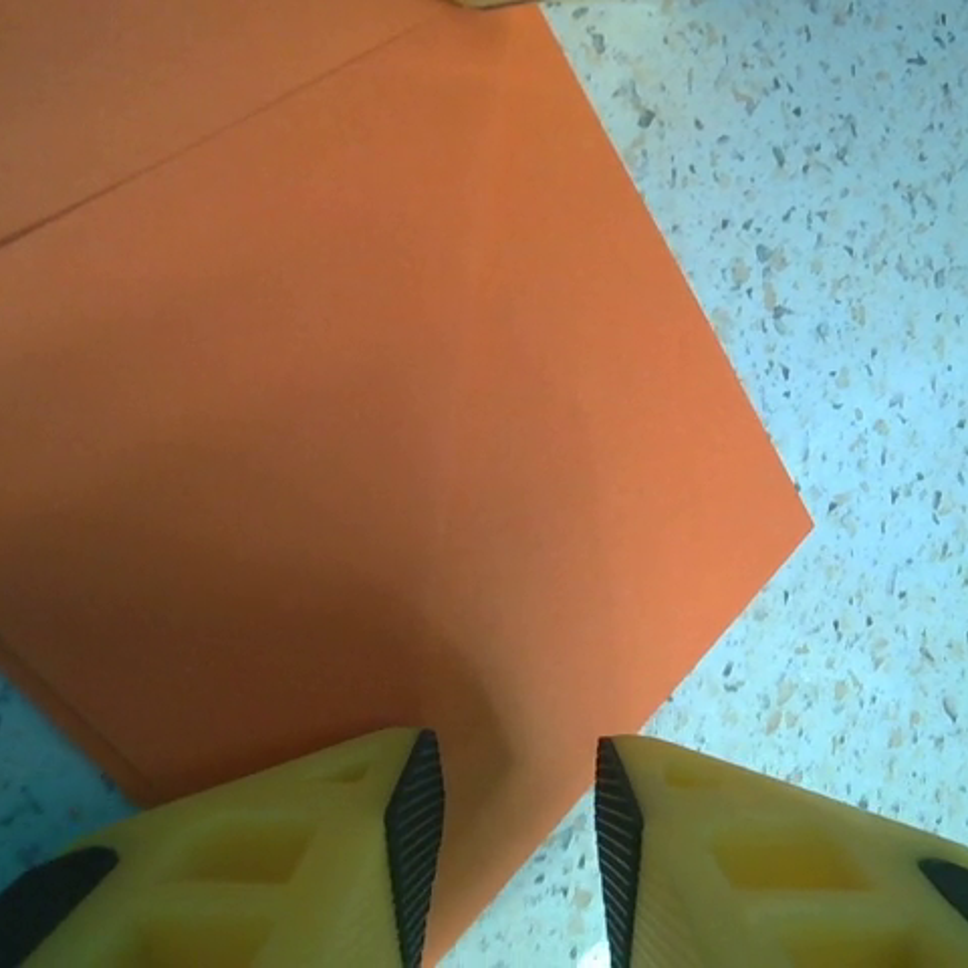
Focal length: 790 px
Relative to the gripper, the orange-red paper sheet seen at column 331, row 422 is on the left.
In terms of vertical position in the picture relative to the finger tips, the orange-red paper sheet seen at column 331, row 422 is further up.
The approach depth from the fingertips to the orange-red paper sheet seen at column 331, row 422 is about 15 millimetres.
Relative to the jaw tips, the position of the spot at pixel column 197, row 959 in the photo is lower.
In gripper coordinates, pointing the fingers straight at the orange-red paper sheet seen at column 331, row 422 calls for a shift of 21 millimetres to the left and 38 millimetres up.
